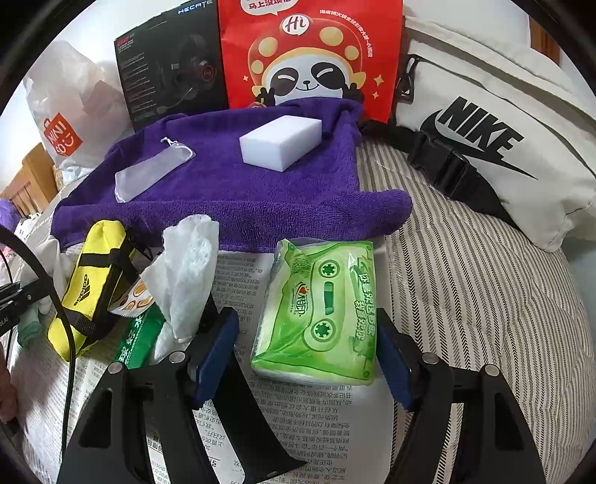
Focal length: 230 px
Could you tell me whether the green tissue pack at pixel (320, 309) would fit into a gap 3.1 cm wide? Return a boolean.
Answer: False
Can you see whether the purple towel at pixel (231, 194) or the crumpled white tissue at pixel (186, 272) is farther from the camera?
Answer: That's the purple towel.
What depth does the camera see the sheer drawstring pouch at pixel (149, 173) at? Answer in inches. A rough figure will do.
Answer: Maybe 9 in.
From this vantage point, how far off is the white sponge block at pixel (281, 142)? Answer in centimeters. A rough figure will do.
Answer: Roughly 19 cm from the viewpoint.
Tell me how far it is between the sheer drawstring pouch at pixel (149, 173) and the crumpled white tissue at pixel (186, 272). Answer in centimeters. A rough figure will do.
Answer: Around 23 cm.
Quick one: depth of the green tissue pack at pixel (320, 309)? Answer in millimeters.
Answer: 93 mm or so.
